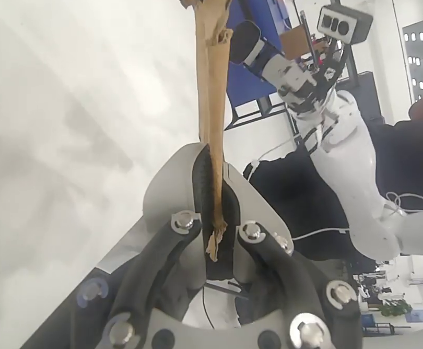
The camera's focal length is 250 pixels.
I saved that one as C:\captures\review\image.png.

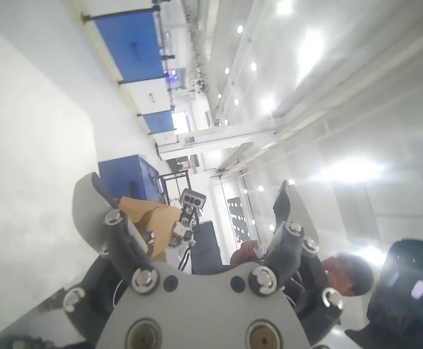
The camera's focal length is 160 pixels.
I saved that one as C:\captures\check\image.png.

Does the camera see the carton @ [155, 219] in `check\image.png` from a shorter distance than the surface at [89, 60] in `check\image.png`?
yes
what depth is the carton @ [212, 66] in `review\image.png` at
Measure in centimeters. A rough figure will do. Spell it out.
ten centimetres
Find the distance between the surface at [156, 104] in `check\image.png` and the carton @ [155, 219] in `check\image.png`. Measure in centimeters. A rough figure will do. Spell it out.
five hundred centimetres
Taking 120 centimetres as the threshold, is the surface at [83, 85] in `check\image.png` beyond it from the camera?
yes
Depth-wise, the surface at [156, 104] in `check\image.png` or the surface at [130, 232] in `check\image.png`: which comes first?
the surface at [130, 232] in `check\image.png`
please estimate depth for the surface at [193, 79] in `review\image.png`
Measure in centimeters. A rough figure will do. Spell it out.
forty-nine centimetres
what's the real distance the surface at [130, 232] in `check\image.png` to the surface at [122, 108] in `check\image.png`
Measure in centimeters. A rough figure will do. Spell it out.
four hundred twenty centimetres
